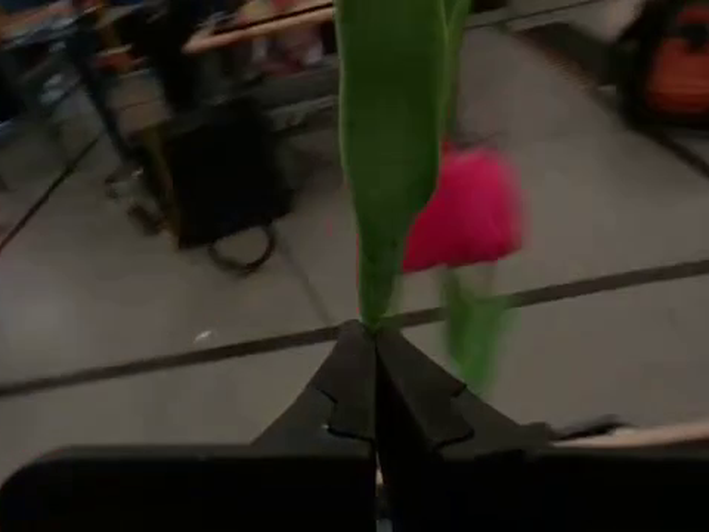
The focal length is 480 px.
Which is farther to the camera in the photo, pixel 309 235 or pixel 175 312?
pixel 309 235

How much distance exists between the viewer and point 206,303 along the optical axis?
2.02 m

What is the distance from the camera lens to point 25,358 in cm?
194.9

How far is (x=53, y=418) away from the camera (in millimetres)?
1662

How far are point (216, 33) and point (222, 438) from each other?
1.78 m

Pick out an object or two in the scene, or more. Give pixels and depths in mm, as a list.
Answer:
- long leaf (387, 135): 85 mm

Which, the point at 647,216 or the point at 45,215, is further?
the point at 45,215

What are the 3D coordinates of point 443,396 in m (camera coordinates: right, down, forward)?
(0.013, 0.020, 0.072)

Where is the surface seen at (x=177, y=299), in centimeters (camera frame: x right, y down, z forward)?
(-78.1, 14.8, 208.1)

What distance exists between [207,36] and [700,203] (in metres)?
2.22

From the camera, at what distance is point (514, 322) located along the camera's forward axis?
1646 mm

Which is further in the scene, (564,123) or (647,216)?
(564,123)

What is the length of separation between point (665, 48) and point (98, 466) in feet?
9.62

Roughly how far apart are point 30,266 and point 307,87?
181.1cm

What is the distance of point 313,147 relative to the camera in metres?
2.87

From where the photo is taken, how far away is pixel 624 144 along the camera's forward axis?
243.1 centimetres

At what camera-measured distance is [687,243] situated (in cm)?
180.6

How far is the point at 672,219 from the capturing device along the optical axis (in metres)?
1.93
